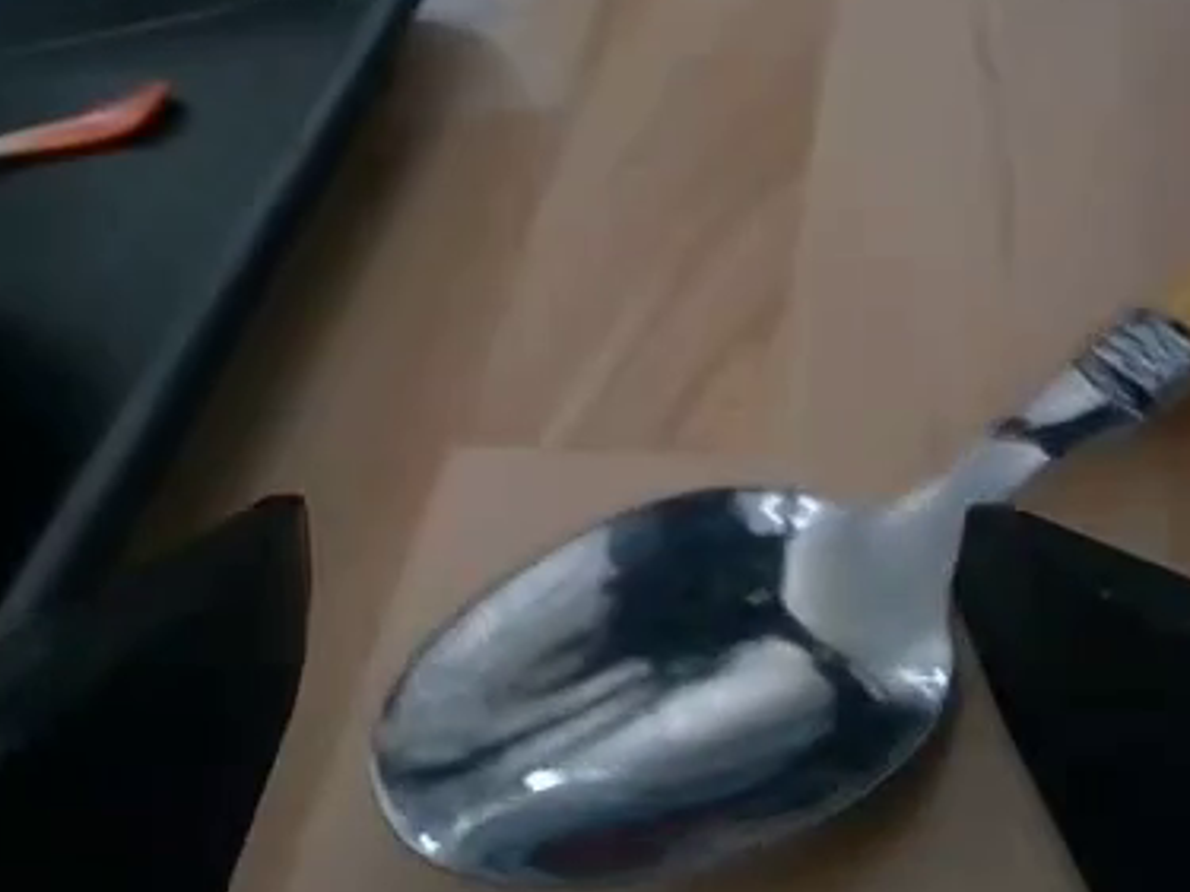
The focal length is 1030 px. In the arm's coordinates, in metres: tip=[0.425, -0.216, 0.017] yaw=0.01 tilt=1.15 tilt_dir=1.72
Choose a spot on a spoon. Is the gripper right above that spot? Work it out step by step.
Spoon: pixel (690, 674)
Where the gripper would land: (686, 622)
Offset right in the image ~ 0.000 m
Offset up in the image ~ -0.006 m
Image right, in the arm's axes = (cos(yaw), sin(yaw)) = (cos(0.01), sin(0.01)) = (1.000, 0.010)
Image up, in the arm's axes = (-sin(yaw), cos(yaw)) = (-0.010, 1.000)
Move = offset right * image right + offset up * image up = 0.000 * (1.000, 0.010) + (-0.006) * (-0.010, 1.000) = (0.000, -0.006) m
New position = tip + move = (0.425, -0.216) + (0.000, -0.006) = (0.425, -0.222) m
Distance to move = sqrt(0.000**2 + (-0.006)**2) = 0.006 m
Lined up (within 0.02 m)? 0.006 < 0.02, so yes
